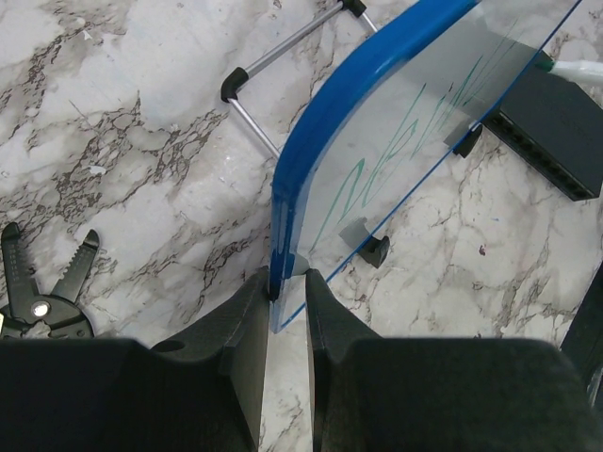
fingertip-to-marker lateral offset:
right 11.5 cm
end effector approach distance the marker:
5.7 cm
